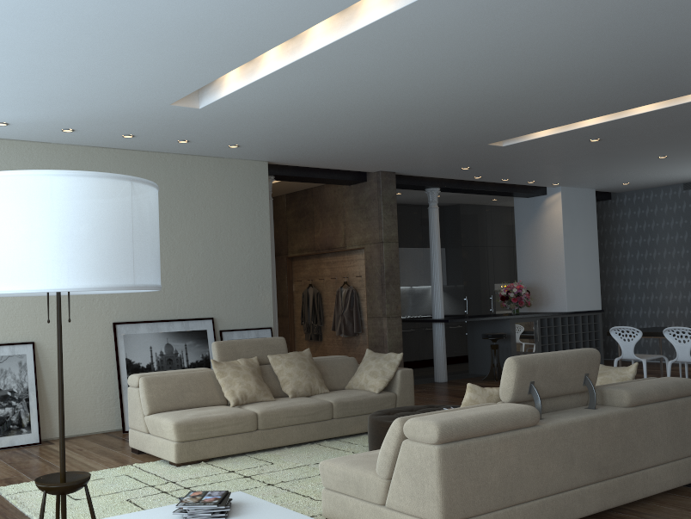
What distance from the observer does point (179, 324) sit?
8.37m

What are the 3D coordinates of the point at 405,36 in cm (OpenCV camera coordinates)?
(39, -146, 503)

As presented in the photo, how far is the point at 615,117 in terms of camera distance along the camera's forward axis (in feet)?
25.7

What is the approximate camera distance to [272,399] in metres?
6.89

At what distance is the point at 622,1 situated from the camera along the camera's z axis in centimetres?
461

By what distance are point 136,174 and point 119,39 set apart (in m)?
3.55

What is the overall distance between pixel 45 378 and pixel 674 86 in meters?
6.43

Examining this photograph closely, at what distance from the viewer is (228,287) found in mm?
8803

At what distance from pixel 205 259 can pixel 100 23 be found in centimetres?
437

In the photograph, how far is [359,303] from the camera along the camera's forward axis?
35.6 feet

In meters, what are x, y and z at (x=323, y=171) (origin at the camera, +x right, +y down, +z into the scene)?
(-0.29, -1.16, 10.12)

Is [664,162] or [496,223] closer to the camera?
[664,162]

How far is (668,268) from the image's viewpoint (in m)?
13.2

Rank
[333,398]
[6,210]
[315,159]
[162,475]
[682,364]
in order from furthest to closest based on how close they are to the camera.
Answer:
1. [682,364]
2. [315,159]
3. [333,398]
4. [162,475]
5. [6,210]

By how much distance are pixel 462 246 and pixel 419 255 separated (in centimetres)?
84

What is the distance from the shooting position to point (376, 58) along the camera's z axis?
5449 mm

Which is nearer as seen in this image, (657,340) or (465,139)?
(465,139)

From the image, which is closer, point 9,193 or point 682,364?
point 9,193

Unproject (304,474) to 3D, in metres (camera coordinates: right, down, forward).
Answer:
(-0.30, 1.58, 5.59)

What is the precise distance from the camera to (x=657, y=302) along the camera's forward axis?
43.7ft

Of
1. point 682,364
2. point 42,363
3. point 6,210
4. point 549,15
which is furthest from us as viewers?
point 682,364

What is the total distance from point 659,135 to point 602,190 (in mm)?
4815

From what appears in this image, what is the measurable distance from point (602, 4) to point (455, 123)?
306cm
